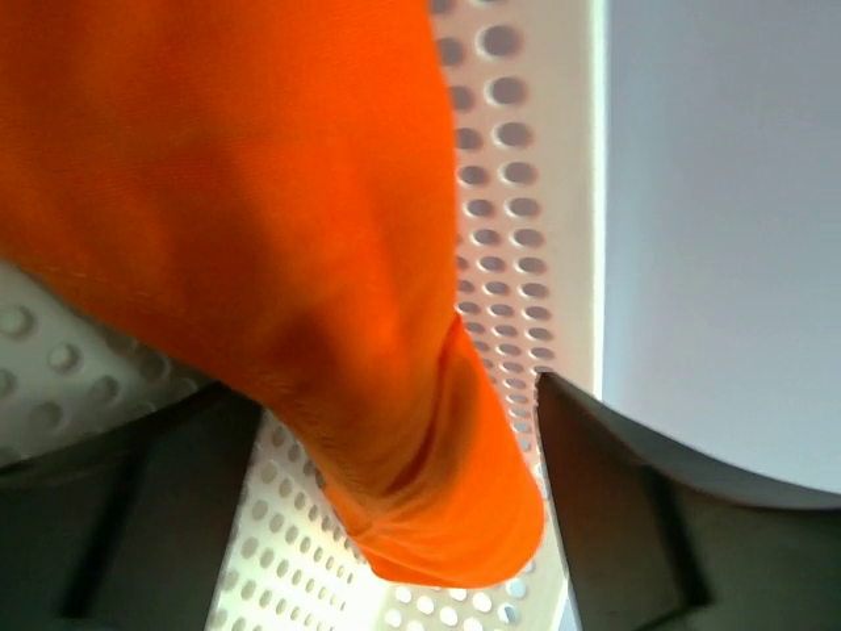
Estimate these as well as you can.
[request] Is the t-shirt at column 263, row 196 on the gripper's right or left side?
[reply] Left
